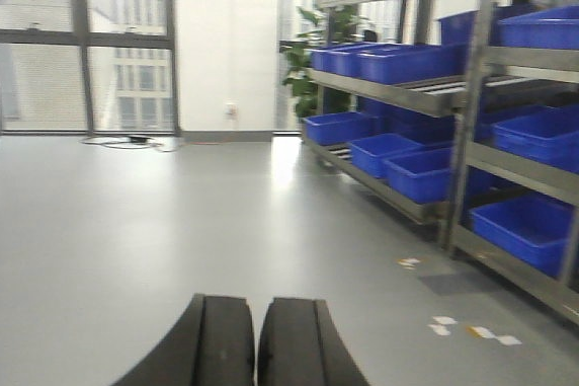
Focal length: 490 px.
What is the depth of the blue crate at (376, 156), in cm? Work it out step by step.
Physical size ≈ 44.4 cm
Endpoints: (351, 162), (423, 147)
Size in pixels = √((423 - 351)² + (162 - 147)²) = 74 px
Distance from the camera = focal length × physical size / size in pixels = 490 × 44.4 / 74 = 294.0 cm
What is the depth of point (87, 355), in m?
1.61
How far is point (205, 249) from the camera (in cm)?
222.3
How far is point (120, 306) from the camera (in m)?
1.77
